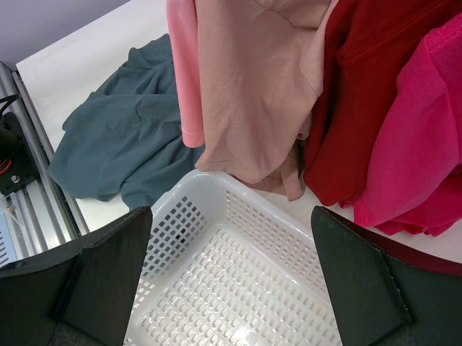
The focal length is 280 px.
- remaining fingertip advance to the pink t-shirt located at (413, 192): 8 centimeters.
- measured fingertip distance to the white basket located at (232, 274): 27 centimeters.
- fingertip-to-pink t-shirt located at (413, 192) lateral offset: 17 centimeters right.
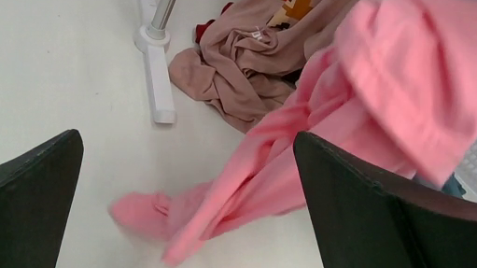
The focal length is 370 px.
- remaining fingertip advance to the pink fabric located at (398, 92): 7 centimeters.
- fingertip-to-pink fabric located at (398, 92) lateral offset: 13 centimeters right.
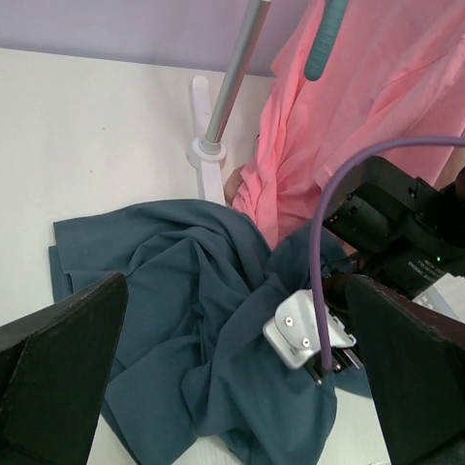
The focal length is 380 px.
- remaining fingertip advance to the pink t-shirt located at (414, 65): 28 centimeters.
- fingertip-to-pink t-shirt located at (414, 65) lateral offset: 16 centimeters right.
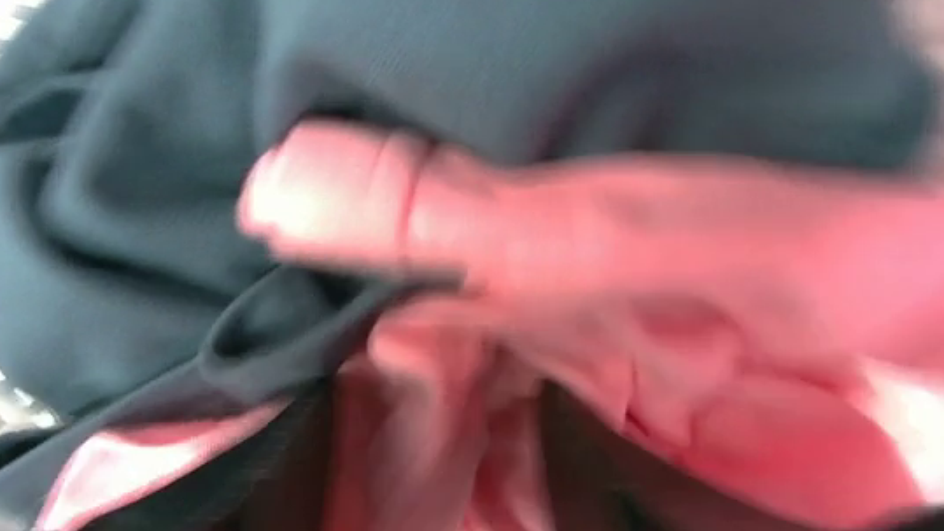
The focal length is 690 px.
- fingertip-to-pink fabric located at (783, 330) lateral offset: 6 centimeters right.
